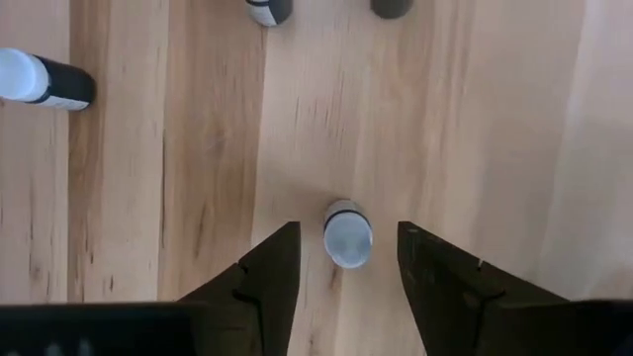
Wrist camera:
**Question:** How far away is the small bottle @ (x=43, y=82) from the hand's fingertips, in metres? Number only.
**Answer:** 0.126

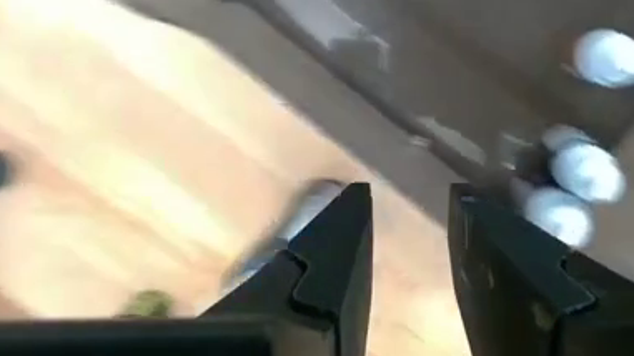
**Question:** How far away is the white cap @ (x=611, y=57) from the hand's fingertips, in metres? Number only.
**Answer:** 0.097

